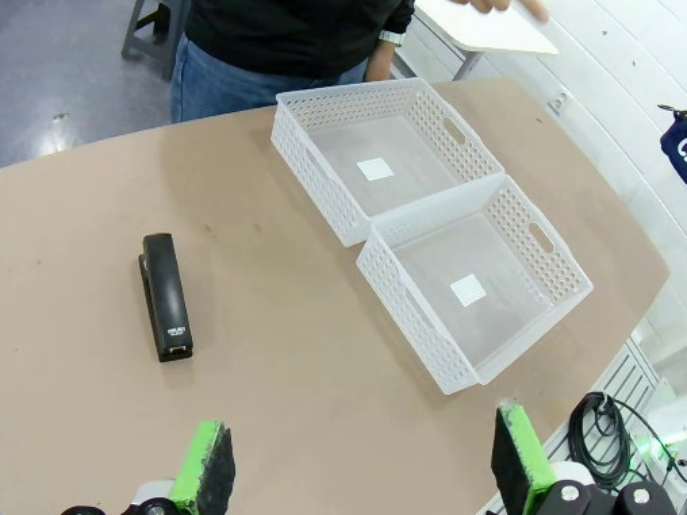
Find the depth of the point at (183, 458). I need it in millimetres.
Roughly 390 mm
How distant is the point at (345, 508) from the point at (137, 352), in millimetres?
Roughly 248 mm
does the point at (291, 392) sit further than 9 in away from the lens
Yes
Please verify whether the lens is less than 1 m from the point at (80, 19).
No
